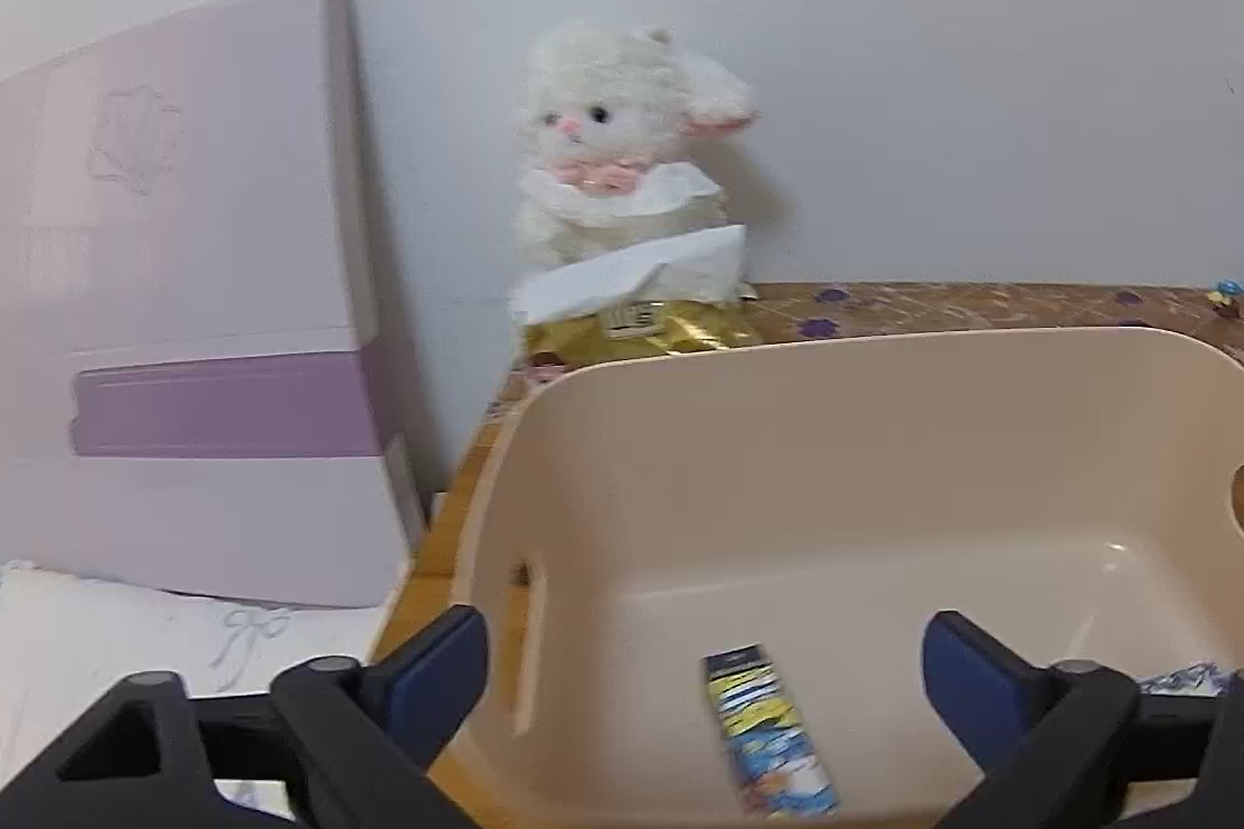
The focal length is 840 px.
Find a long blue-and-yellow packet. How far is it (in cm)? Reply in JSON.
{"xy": [770, 732], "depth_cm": 28.7}
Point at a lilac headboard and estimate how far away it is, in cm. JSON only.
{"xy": [91, 318], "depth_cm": 60.7}
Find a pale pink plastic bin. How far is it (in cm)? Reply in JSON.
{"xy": [820, 407], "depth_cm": 34.0}
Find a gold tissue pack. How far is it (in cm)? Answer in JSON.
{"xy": [640, 318], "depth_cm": 47.1}
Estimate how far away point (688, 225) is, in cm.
50.4
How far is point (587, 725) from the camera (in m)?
0.301
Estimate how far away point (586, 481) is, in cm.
33.9
